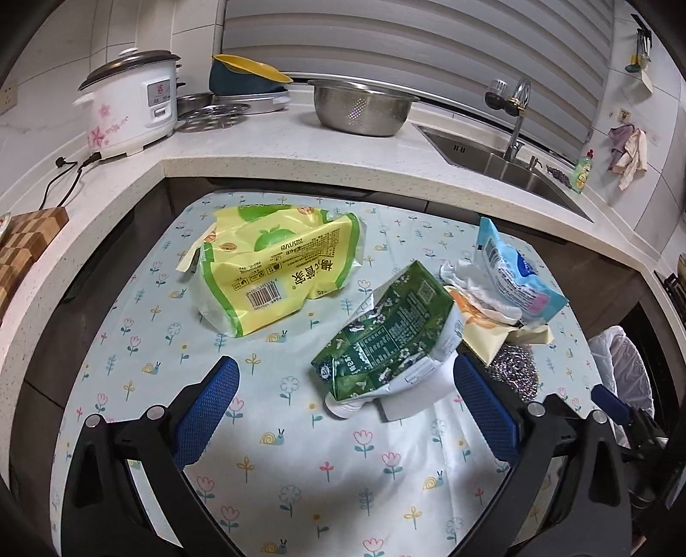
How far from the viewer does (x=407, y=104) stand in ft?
1.645

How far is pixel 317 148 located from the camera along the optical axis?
432 millimetres

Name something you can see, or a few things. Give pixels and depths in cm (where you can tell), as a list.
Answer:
- blue packet [515, 274]: 22.7 cm
- flower-print tablecloth [325, 466]: 16.5 cm
- rice cooker [132, 112]
- yellow-green bag [273, 266]
- steel colander [360, 107]: 47.9 cm
- crushed green carton [386, 334]: 18.4 cm

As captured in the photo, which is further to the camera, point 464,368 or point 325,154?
point 325,154

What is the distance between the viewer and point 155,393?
0.587 ft

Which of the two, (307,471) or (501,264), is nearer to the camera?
(307,471)

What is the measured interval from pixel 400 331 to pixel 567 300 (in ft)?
0.563

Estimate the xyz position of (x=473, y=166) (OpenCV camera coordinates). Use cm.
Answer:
(47.9, -41.1, 83.0)

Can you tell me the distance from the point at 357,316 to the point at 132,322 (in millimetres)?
250

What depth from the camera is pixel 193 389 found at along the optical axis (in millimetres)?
78

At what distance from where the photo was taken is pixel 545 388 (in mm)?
222

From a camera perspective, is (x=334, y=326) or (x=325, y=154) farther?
(x=325, y=154)

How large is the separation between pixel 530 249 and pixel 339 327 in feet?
1.425

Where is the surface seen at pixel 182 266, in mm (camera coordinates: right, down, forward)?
(-184, -13, 261)

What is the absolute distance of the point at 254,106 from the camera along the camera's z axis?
0.596m

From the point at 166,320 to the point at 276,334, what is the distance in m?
0.127

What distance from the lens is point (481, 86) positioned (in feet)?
2.334

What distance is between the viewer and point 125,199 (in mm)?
289
